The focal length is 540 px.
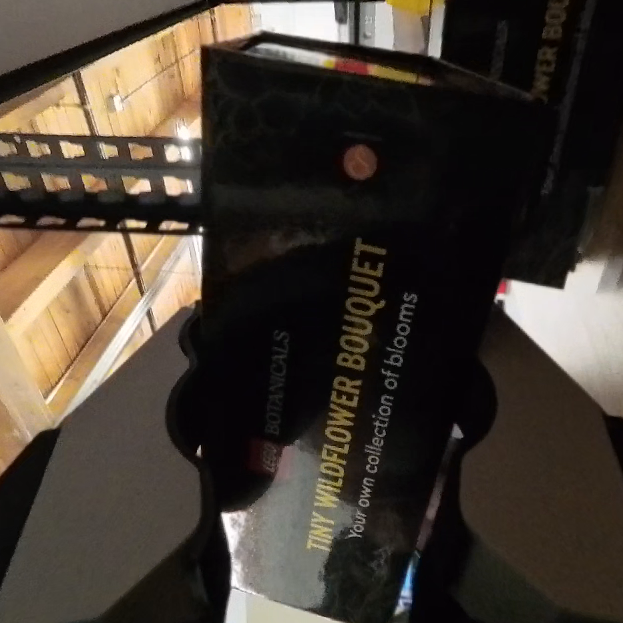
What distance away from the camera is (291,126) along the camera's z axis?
90mm

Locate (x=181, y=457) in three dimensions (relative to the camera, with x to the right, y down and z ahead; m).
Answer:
(-0.020, 0.023, 0.083)

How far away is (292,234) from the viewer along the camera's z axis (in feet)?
0.321

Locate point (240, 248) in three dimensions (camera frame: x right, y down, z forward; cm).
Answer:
(-1.3, -1.1, 10.1)

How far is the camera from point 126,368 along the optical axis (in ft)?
0.344

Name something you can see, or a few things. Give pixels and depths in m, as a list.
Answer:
- long black box (354,325): 0.103 m

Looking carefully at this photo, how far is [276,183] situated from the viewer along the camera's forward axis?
0.094 meters

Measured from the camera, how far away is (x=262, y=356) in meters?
0.108

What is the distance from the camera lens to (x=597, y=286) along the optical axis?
179mm

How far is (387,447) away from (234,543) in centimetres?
4.7

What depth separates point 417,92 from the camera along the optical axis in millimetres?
85

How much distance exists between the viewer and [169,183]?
414 mm
